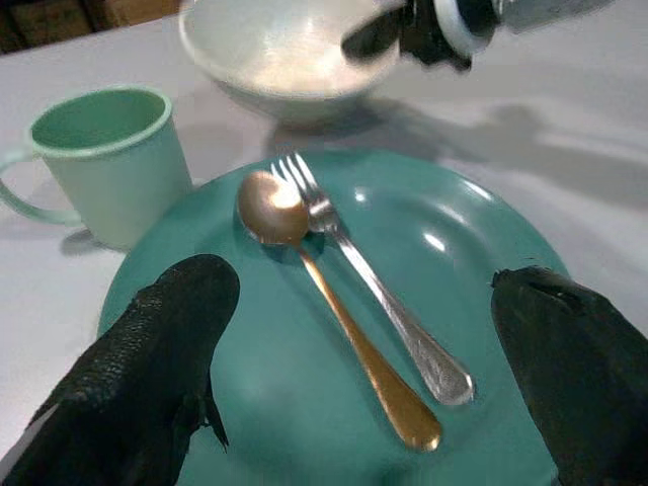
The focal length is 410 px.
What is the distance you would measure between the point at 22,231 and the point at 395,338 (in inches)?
10.46

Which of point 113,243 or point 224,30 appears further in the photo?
point 224,30

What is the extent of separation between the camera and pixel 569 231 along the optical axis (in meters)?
0.272

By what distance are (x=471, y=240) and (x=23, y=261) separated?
0.938ft

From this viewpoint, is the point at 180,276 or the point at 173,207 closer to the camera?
the point at 180,276

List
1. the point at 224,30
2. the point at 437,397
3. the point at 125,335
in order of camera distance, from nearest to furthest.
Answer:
the point at 125,335 < the point at 437,397 < the point at 224,30

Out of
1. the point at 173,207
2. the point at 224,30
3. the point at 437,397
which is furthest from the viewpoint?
the point at 224,30

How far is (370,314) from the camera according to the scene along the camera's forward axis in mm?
226

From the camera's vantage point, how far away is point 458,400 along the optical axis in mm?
189

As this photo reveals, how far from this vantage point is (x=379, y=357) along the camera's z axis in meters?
0.204

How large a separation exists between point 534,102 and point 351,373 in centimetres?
32.5

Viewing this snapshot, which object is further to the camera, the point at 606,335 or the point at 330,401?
the point at 330,401

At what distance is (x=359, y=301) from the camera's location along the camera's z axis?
23.2 cm

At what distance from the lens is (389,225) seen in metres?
0.266

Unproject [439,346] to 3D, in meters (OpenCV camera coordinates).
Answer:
(0.057, 0.051, 0.206)

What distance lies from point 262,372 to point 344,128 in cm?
23.8

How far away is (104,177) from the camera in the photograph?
0.744ft

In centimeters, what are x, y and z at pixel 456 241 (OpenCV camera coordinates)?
(7.8, -0.1, 25.0)

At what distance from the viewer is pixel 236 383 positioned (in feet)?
0.671

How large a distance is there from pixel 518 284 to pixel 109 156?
0.211 m

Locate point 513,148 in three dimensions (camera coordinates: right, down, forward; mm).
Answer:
(155, -79, 339)

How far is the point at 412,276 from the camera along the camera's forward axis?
242 mm

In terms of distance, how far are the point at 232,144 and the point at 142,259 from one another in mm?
161
